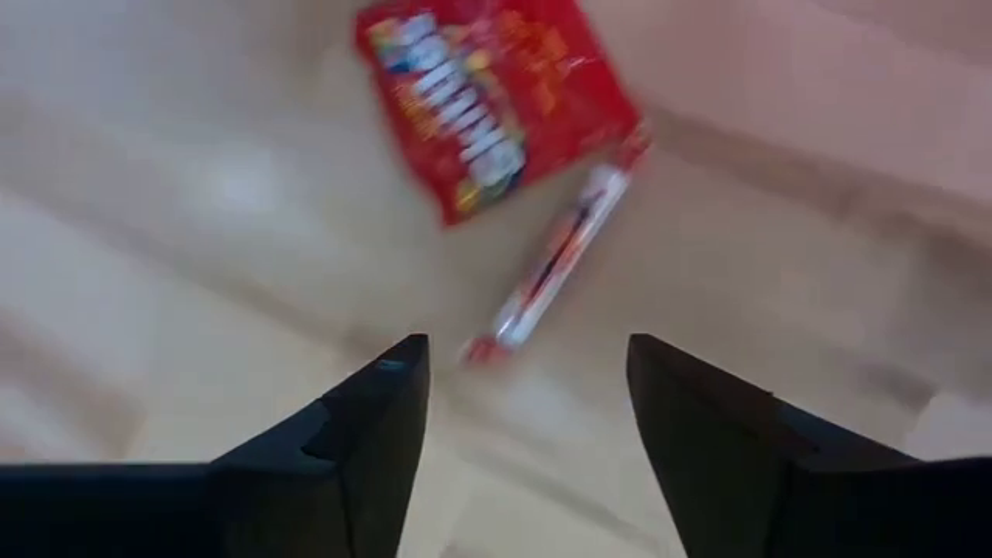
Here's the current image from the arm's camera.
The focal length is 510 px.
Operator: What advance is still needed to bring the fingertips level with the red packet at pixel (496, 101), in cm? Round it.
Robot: 8 centimeters more.
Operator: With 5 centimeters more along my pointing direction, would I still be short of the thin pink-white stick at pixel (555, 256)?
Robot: Yes
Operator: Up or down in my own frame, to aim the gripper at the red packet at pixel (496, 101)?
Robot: Shift up.
